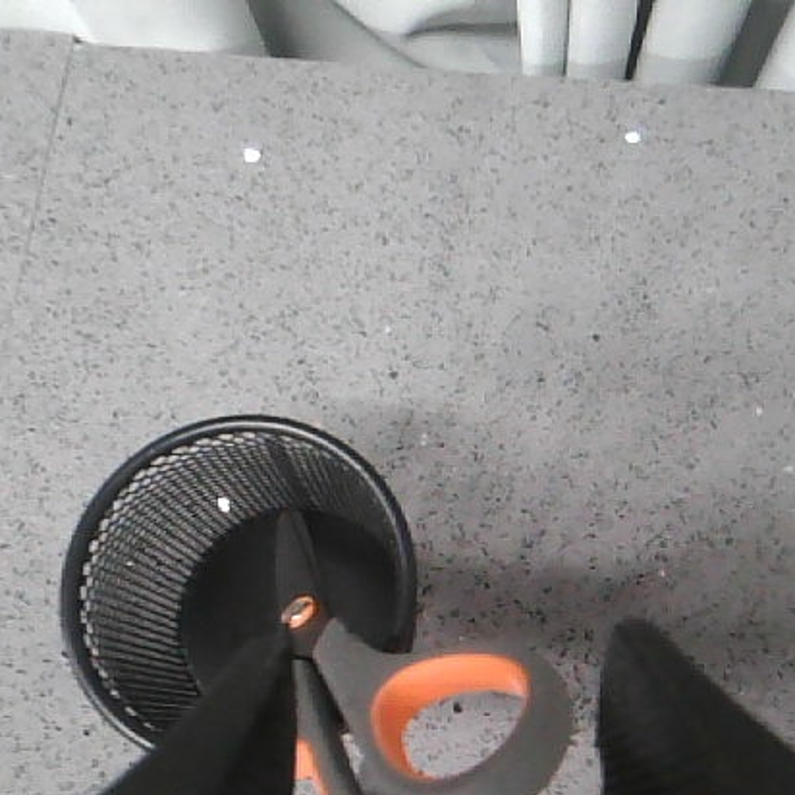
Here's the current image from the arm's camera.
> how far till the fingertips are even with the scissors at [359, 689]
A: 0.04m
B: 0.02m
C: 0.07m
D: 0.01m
C
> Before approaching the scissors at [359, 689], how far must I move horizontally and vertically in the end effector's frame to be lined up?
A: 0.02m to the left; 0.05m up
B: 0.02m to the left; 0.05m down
B
